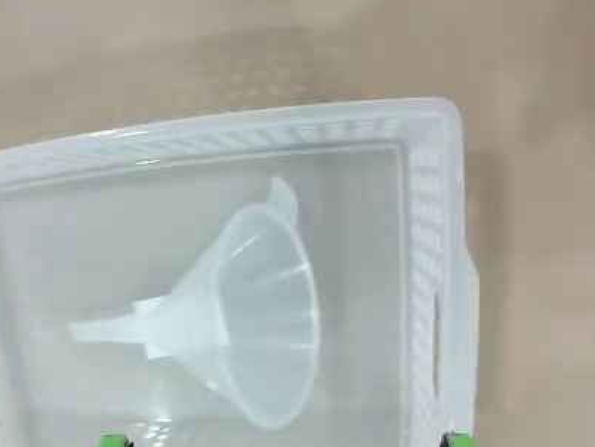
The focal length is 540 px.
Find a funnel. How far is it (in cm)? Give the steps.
Pixel: (239, 321)
Edges: (188, 271), (293, 418)
Size in pixels = √((293 - 188)² + (418 - 271)²) = 181 px
True size ≈ 10.5 cm
Distance = focal length × true size / size in pixels = 540 × 10.5 / 181 = 31.3 cm
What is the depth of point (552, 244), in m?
0.27
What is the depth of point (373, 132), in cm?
24.0
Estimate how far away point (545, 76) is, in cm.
24.5
